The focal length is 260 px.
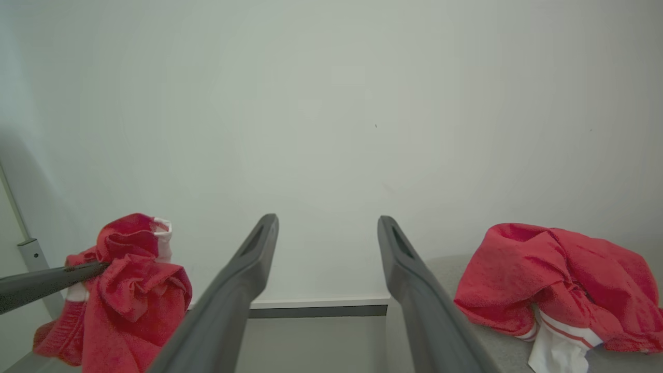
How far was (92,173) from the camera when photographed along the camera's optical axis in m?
0.749

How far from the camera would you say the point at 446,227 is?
719 mm

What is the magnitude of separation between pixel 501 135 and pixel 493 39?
0.224 meters

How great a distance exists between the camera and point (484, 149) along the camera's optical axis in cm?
64.3

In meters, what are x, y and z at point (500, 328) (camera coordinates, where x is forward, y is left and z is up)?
(0.289, -0.200, -0.141)

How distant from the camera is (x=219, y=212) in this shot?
0.757 m

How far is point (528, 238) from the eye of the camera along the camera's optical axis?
309 millimetres

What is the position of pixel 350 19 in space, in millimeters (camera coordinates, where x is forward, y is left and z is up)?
(578, -48, 434)

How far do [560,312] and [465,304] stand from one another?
101 millimetres

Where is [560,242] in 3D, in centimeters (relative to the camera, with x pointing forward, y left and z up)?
(27.3, -25.7, -4.0)

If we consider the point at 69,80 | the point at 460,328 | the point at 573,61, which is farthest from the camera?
the point at 69,80

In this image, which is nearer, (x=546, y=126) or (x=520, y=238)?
(x=520, y=238)

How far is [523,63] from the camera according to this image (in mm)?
573

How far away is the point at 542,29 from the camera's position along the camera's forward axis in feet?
1.793

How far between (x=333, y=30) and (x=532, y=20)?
451 mm

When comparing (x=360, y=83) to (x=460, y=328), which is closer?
(x=460, y=328)

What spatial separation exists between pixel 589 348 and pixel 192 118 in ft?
2.783

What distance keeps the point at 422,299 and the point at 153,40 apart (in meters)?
0.848

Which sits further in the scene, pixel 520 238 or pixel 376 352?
pixel 376 352

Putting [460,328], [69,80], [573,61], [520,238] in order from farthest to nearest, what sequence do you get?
[69,80], [573,61], [520,238], [460,328]

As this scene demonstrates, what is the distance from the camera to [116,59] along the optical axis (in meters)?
0.641

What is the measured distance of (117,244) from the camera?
22.4 centimetres

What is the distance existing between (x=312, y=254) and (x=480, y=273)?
523mm
